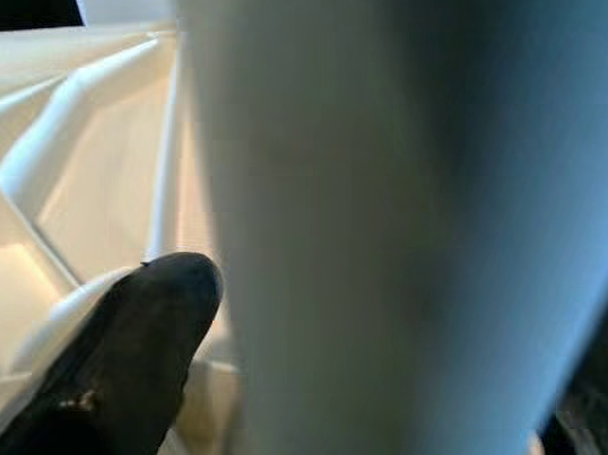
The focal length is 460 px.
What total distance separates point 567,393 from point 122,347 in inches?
2.76

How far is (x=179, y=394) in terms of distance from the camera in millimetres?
79

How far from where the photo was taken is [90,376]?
2.44 inches

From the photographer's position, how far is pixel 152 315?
0.239 feet

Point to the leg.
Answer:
(411,220)

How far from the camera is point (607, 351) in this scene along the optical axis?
0.223ft

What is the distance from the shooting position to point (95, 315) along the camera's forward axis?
71 mm

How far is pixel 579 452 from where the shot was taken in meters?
0.07

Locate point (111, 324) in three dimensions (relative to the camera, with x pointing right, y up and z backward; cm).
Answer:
(-2.8, -1.4, -6.7)

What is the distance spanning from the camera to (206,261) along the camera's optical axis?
0.10 meters

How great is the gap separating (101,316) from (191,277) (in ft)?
0.07

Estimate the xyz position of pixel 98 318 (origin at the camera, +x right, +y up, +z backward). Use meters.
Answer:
(-0.031, -0.014, -0.069)

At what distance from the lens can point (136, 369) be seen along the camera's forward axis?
0.07m
